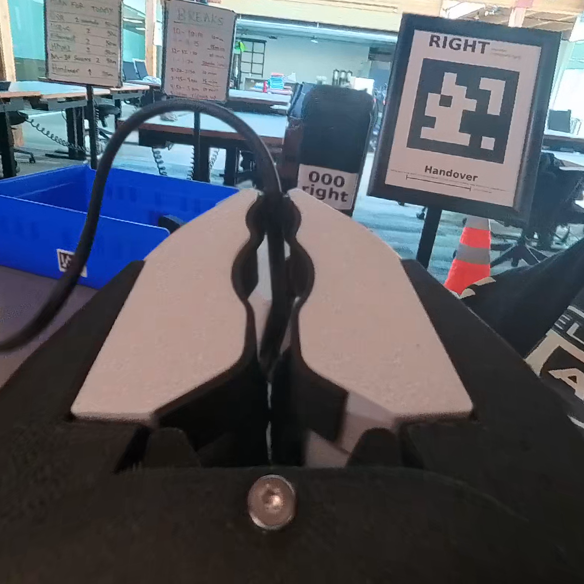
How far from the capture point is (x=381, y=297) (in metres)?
0.09

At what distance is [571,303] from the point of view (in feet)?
1.00

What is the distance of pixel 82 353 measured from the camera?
0.07 metres

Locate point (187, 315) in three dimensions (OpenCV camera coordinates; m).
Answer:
(-0.021, 0.004, 0.081)

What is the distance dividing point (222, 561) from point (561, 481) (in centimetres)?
4.6

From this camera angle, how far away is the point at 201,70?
4.498 ft

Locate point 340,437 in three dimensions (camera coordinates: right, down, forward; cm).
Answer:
(0.8, 2.5, 7.8)

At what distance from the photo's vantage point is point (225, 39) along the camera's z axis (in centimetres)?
133.1

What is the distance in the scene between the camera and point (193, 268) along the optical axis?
3.59 inches

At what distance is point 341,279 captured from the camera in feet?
0.29

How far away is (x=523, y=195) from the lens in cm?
62.4

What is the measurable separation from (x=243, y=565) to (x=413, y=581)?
1.8 centimetres

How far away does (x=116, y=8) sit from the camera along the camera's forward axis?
1261 mm

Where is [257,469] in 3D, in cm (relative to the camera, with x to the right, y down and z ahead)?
(-0.5, 2.2, 5.8)
